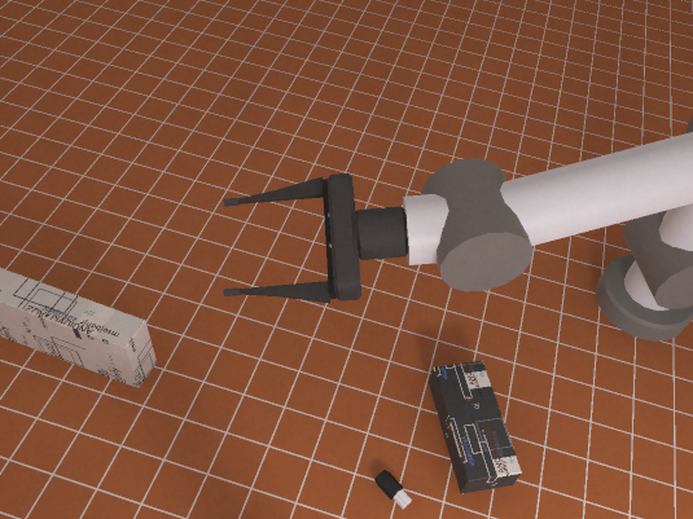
Input: Is the separation between the plug at (393, 488) and the camera under 30 centimetres?
A. No
B. Yes
Output: A
Input: Is the separation between the box at (473, 427) and the camera under 40 centimetres?
A. Yes
B. No
Output: B
Input: Is the separation between point (561, 123) and the camera under 50 centimetres?
A. No
B. Yes
Output: A
Input: Is the separation between point (460, 375) and the camera under 200 centimetres?
A. No
B. Yes
Output: B
Input: Is the separation between point (428, 214) and the camera under 110 centimetres?
A. Yes
B. No
Output: A
Input: Is the separation between point (644, 48) and the camera under 70 centimetres?
A. No
B. Yes
Output: A
Input: Can you tell how far point (316, 26) is from the camera?
A. 67 centimetres
B. 123 centimetres
Output: B
Input: Does the camera see point (487, 121) at a greater distance than point (21, 285)?
A. No
B. Yes
Output: B
